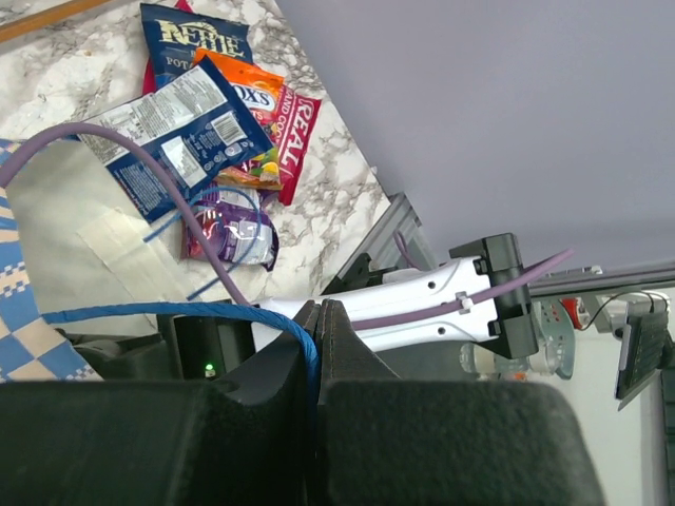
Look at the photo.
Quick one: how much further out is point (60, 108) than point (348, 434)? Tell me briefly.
Point (60, 108) sits deeper in the scene than point (348, 434), by 417 mm.

